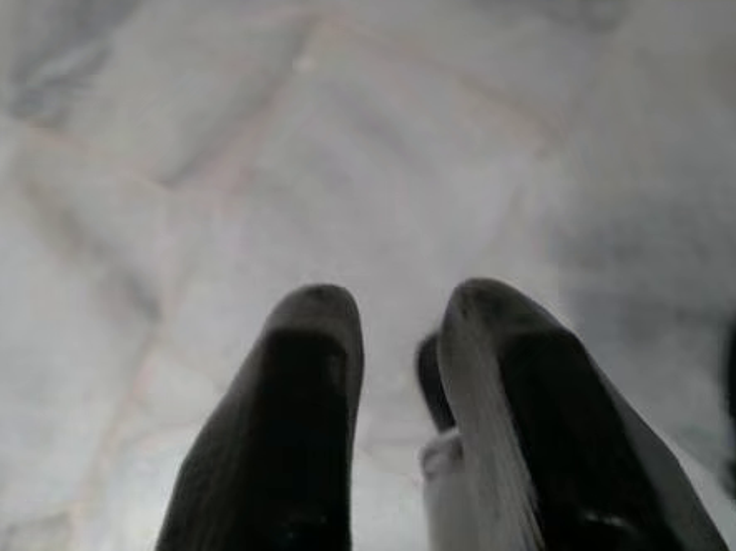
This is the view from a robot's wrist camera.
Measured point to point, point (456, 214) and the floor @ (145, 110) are 375mm apart.
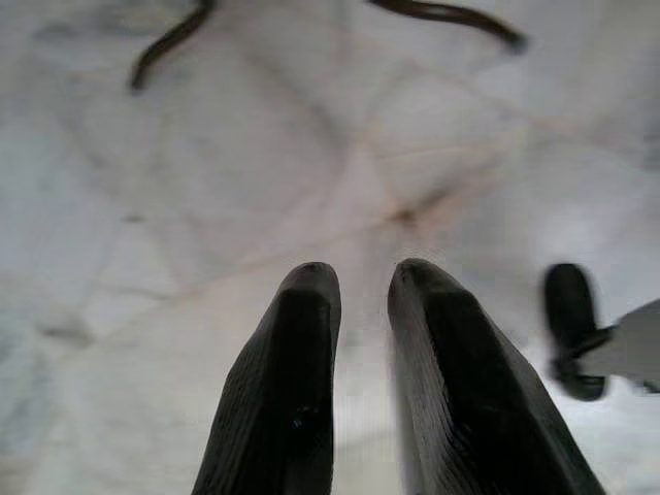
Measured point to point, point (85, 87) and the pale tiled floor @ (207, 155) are 287mm apart.
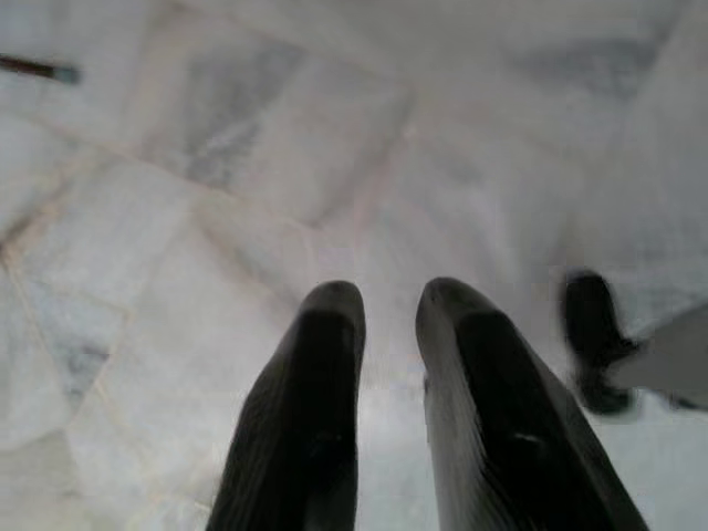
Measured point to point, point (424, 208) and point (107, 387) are 574mm apart.
